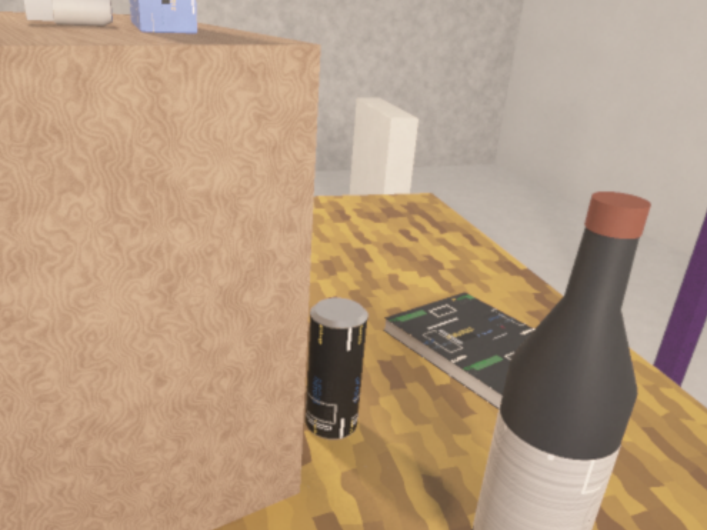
I'd like the distance from the camera to the bottle at (559, 426).
36.3 cm.

i need the depth for the can at (334, 367)
54.9 cm.

Give the 3D distance separating the surface at (572, 369) and the plug at (70, 9).
40.1 cm.

Farther one, the surface at (572, 369) or the surface at (87, 22)?
The surface at (87, 22).

From where this photo was taken, how far away is the plug at (70, 9)?
40.9 cm.

What is the depth value of the surface at (207, 66)?
33.7 cm.

